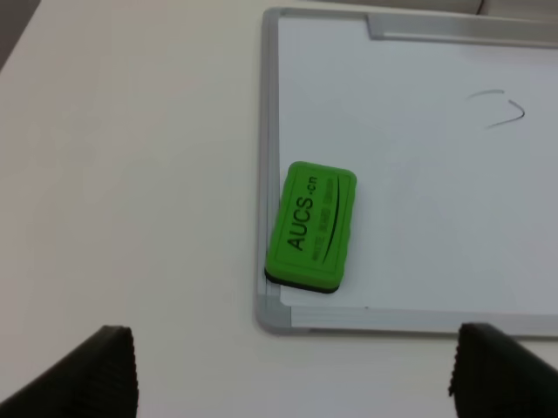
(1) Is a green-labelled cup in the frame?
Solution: no
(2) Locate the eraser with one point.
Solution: <311, 226>
